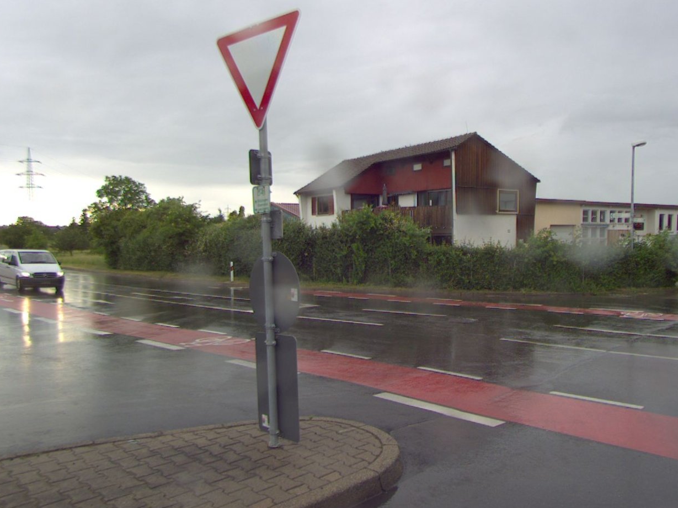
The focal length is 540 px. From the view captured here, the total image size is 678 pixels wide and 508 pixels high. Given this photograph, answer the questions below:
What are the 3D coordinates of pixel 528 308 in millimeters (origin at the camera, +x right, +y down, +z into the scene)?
(7927, 2170, 22554)

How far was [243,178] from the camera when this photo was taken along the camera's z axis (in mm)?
3944

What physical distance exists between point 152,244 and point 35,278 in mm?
14031

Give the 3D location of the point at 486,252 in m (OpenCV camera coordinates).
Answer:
(6.22, -0.06, 22.88)

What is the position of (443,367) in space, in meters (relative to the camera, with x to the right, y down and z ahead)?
(1.46, 1.53, 7.53)

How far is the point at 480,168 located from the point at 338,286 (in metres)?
13.6

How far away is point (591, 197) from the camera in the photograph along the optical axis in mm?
39838

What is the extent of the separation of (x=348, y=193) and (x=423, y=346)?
16.7 meters

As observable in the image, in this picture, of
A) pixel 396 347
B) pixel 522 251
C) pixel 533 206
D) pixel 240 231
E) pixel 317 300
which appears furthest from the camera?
pixel 533 206

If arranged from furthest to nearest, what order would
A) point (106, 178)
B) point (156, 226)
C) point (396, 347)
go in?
point (106, 178), point (156, 226), point (396, 347)

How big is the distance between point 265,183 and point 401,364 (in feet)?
14.9

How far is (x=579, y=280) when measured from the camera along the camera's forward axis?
2257cm

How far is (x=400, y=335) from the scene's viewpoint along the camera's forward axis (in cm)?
2440

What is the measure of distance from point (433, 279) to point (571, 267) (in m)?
5.76

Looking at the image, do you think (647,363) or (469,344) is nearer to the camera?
(647,363)

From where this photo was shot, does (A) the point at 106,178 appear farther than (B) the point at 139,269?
Yes

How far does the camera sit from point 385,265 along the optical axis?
25226 mm

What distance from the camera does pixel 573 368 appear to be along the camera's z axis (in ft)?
25.3

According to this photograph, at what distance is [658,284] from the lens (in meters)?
23.8

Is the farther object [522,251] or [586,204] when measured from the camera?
[586,204]

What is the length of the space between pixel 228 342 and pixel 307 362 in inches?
89.1

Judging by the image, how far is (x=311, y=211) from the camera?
41042 mm

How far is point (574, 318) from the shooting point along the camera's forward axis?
22.7m
